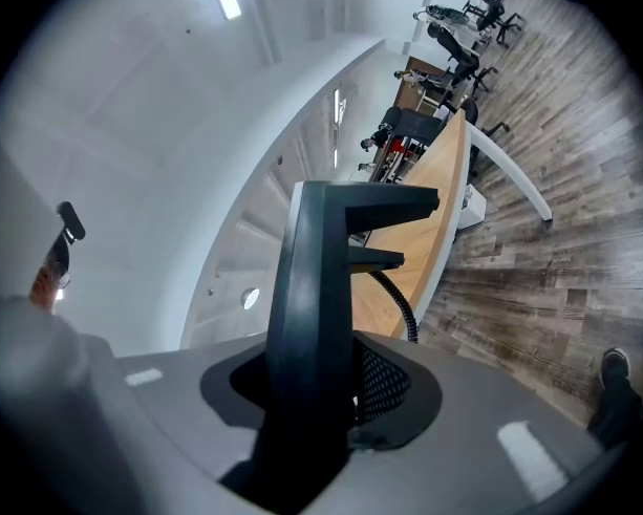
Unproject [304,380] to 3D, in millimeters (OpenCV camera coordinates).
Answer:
(-8, 61, 67)

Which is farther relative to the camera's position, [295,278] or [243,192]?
[243,192]

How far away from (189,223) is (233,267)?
9.532 ft

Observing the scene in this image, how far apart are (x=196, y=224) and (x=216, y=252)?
0.36m

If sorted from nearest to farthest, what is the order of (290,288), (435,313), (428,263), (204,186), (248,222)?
(290,288) → (428,263) → (435,313) → (204,186) → (248,222)

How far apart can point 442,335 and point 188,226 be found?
8.153ft

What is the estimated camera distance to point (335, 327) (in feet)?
0.26

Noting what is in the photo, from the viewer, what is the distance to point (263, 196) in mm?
3833

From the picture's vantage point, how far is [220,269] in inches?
140.50

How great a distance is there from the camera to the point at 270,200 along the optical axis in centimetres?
417.3

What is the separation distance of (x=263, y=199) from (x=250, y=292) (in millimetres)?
2387

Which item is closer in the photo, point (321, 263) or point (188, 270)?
point (321, 263)

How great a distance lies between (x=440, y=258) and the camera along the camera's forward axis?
0.33m

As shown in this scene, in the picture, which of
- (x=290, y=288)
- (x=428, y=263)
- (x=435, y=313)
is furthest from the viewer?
(x=435, y=313)

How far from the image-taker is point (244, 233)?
3907 millimetres

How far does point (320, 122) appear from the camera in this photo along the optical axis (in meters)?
3.69

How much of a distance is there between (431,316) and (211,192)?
239.4 centimetres

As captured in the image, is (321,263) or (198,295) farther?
(198,295)

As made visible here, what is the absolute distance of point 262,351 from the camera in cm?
7.2

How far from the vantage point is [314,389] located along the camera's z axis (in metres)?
0.07

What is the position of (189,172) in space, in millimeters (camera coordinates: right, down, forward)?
(-1489, -947, 1348)

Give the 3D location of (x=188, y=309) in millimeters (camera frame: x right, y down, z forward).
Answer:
(-1497, 596, 1438)

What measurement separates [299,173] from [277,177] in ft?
3.59
